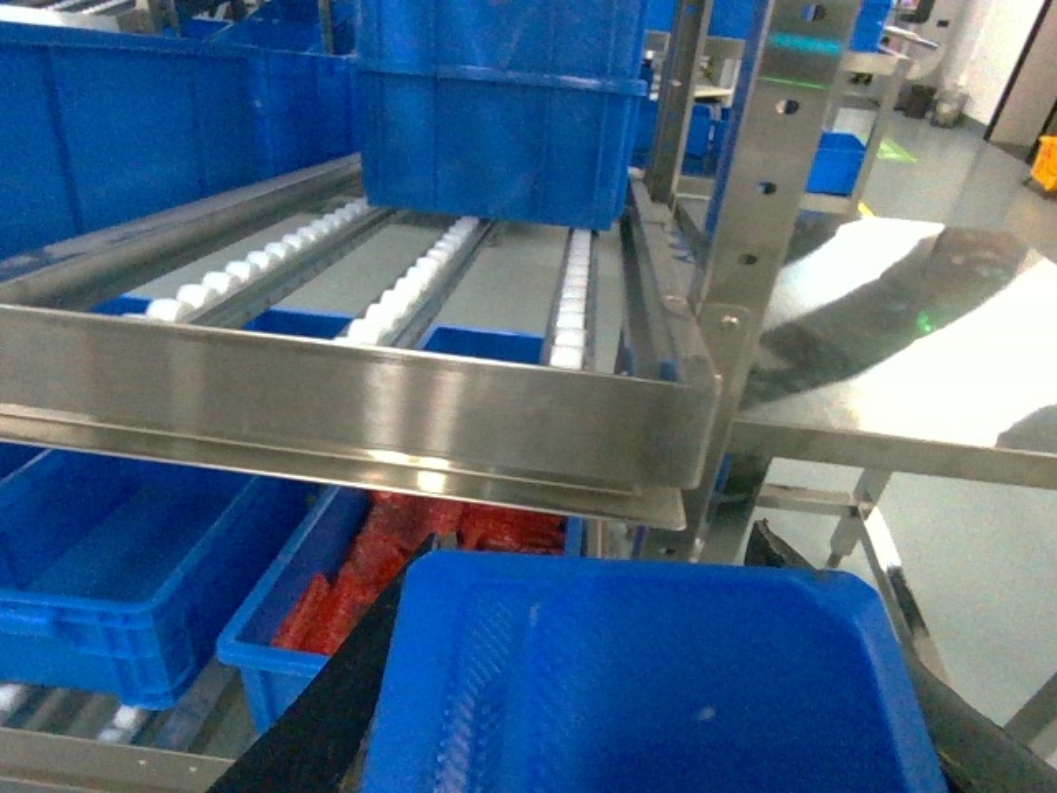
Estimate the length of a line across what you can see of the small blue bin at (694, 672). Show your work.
True span ≈ 4.9 cm
Opposite edges: (385, 672), (907, 672)
Apparent span = 907 - 385 = 522 px
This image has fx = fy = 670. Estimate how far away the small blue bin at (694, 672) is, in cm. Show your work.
Distance = focal length × true span / apparent span = 670 × 4.9 / 522 = 6.3 cm
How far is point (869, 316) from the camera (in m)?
0.79
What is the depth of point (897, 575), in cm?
122.5
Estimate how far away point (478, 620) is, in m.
0.07
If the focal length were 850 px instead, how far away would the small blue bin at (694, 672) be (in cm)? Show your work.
Distance = focal length × true span / apparent span = 850 × 4.9 / 522 = 8.0 cm
